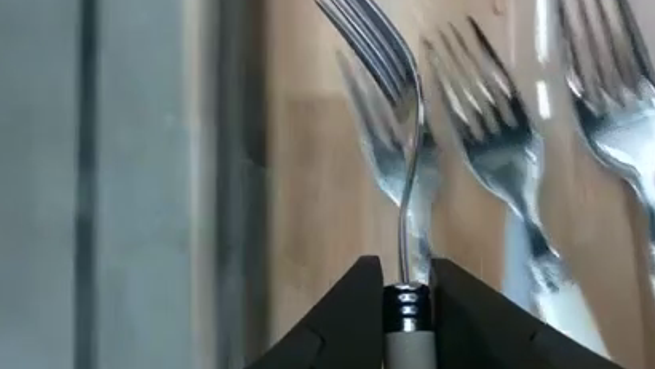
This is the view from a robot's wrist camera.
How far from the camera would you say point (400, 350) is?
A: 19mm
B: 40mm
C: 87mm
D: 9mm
C
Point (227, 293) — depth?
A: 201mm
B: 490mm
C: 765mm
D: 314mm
A
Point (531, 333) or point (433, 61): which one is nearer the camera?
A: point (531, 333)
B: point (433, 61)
A
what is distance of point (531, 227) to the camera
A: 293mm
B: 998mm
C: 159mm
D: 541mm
C
